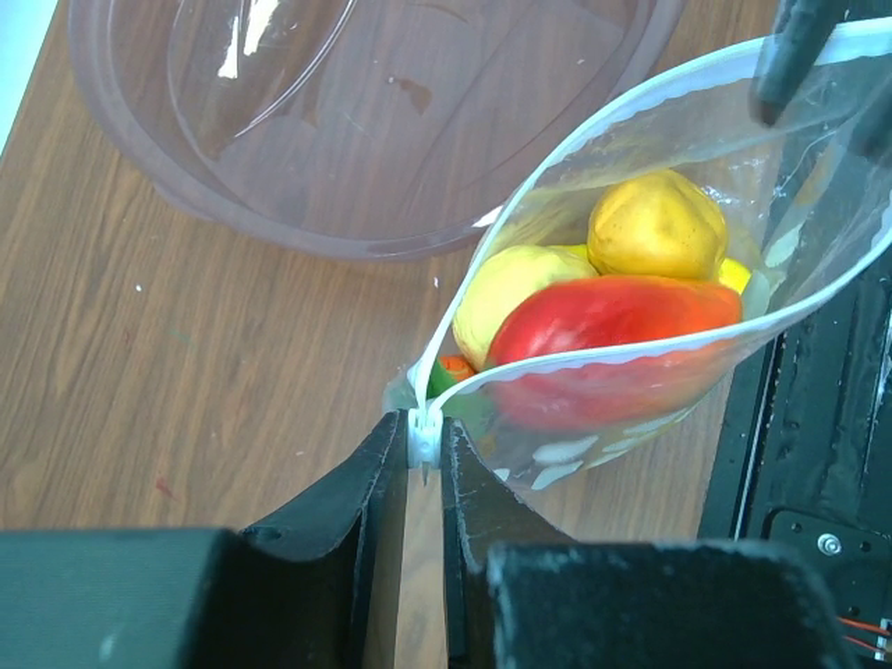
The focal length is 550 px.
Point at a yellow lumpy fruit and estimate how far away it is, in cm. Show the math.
Location: (655, 223)
Edge pixels: (590, 217), (726, 228)
Apparent span = sqrt((726 - 590)^2 + (228 - 217)^2) = 136 px
Real span: about 5.9 cm
Distance = focal length * real span / apparent span = 550 * 5.9 / 136 = 23.9 cm
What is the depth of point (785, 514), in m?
0.36
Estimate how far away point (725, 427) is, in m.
0.38
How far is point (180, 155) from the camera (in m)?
0.49
